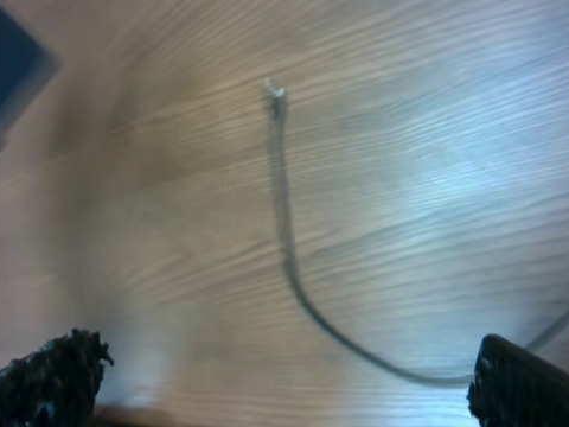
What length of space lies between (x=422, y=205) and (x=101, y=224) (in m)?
0.398

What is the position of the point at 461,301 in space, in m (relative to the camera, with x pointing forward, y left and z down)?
(0.285, -0.133, 0.066)

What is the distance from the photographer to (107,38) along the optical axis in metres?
0.475

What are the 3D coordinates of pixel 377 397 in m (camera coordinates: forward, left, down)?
(0.322, -0.079, 0.156)

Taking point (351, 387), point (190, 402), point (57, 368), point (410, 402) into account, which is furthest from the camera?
point (190, 402)

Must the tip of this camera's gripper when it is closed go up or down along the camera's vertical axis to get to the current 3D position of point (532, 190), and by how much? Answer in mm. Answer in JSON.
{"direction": "up", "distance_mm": 50}

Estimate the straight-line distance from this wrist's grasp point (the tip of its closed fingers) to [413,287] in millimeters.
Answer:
232

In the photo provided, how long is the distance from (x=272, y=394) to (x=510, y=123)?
12.42 inches

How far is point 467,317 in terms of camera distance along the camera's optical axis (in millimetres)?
283

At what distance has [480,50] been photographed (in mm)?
269

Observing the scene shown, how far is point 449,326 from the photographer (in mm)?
290

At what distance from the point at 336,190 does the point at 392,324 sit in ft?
0.395

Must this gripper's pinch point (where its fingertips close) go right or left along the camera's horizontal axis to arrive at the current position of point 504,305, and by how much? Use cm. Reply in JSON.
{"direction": "right", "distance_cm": 15.6}

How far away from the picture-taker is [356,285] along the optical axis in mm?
327

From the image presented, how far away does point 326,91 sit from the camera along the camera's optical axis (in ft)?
1.084

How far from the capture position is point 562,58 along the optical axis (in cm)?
24.5

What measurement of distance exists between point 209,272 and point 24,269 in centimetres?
38.2

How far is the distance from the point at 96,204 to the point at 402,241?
392mm

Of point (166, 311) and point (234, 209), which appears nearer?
point (234, 209)

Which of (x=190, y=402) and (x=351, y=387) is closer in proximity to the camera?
(x=351, y=387)

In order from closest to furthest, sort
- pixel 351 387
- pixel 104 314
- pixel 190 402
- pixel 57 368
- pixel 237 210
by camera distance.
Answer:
pixel 57 368 < pixel 351 387 < pixel 237 210 < pixel 190 402 < pixel 104 314

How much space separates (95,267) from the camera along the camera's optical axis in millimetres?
511

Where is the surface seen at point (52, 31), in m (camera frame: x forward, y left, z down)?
(0.533, 0.320, -0.252)

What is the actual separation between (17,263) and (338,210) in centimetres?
55.6

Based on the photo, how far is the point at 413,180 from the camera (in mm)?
298

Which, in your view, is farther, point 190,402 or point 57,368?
point 190,402

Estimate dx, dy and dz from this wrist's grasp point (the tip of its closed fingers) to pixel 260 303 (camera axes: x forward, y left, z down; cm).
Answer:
(28.4, 2.5, 5.3)
